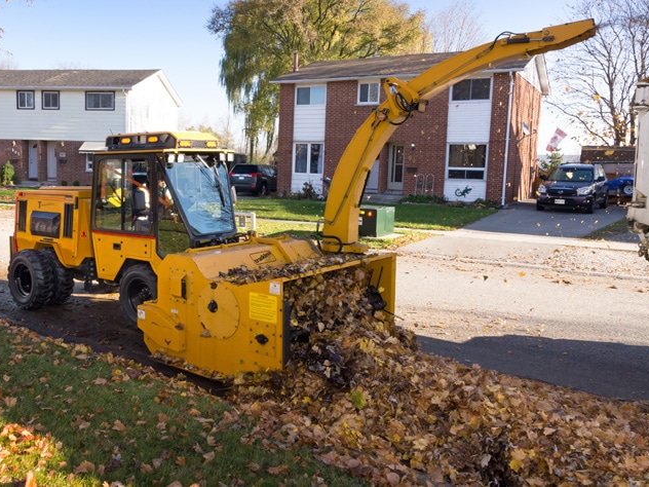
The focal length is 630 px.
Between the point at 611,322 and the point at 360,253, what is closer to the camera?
the point at 360,253

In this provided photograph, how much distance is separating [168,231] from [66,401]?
281cm

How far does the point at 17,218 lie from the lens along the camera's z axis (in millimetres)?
9801

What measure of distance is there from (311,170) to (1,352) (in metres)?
24.7

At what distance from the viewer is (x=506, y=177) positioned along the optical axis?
26.0 m

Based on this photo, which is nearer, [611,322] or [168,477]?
[168,477]

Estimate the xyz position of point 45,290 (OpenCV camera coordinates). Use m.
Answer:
(-3.99, 0.67, 8.95)

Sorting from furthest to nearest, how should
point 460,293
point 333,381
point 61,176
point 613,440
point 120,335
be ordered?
1. point 61,176
2. point 460,293
3. point 120,335
4. point 333,381
5. point 613,440

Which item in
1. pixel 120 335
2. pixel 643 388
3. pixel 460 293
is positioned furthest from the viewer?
pixel 460 293

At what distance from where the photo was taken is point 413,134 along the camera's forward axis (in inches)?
1103

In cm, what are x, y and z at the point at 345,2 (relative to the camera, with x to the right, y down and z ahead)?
(130, -1488, 3879)

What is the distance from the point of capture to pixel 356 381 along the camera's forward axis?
18.5ft

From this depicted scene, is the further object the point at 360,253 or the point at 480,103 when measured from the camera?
the point at 480,103

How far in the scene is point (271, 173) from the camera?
3392 centimetres

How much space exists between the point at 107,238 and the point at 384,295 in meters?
3.70

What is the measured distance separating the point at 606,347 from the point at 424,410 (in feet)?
13.4

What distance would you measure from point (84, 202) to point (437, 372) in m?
5.50

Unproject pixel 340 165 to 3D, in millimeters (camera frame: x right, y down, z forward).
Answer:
(190, -926, 7501)

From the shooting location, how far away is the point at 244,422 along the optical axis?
504 cm

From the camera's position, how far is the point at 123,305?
25.8 ft

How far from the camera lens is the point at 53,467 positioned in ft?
13.2

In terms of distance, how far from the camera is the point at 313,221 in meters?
20.8

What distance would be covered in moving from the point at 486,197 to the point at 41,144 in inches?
1029
